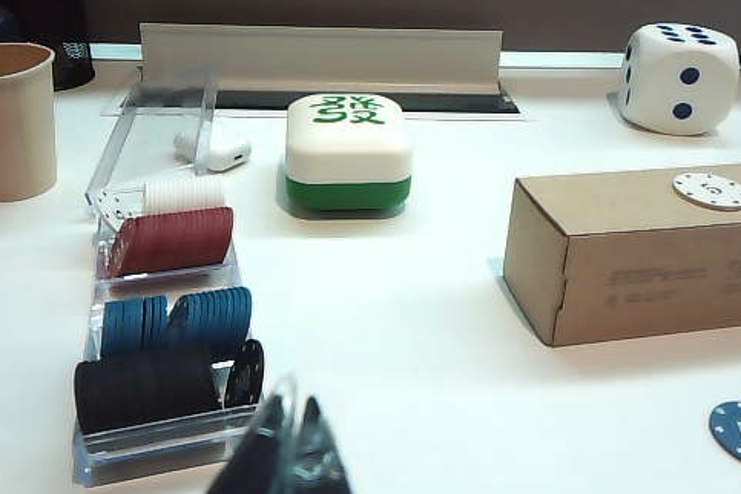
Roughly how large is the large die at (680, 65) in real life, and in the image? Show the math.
Actual size ≈ 10.1 cm
Edges: (671, 134), (687, 24)
Size in the image = √((687 - 671)² + (134 - 24)²) = 111 px
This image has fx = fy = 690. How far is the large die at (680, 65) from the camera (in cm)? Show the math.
Depth = focal length · actual size / size in the image = 690 · 10.1 / 111 = 62.8 cm
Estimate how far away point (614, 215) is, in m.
0.357
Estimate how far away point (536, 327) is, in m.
0.373
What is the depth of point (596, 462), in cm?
30.0
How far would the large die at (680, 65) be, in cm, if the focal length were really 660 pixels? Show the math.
Depth = focal length · actual size / size in the image = 660 · 10.1 / 111 = 60.1 cm
